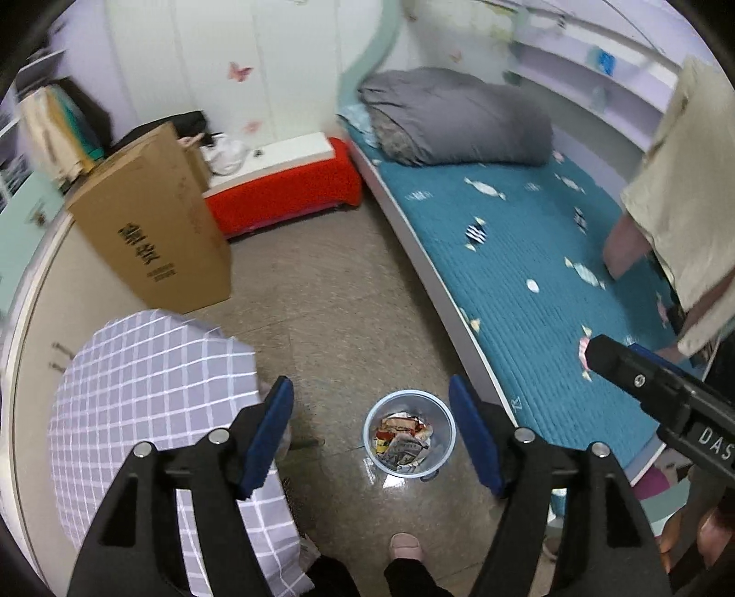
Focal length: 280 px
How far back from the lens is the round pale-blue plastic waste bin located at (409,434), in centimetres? 80.4 cm
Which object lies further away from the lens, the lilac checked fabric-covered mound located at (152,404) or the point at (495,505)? The point at (495,505)
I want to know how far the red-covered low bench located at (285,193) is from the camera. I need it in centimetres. 128.3 cm
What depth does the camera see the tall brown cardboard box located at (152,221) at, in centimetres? 77.8 cm
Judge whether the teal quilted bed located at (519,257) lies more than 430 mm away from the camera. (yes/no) Yes
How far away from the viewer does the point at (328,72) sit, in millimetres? 1091 mm
